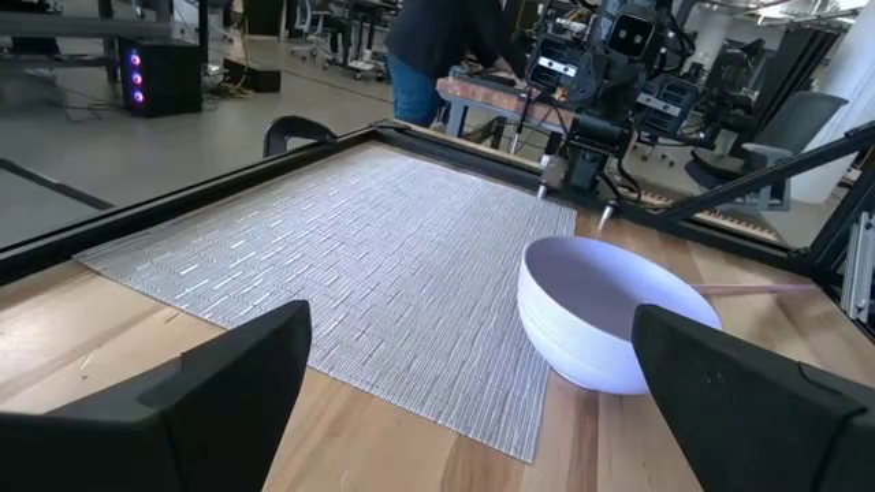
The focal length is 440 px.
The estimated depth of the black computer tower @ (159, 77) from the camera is 302 cm.
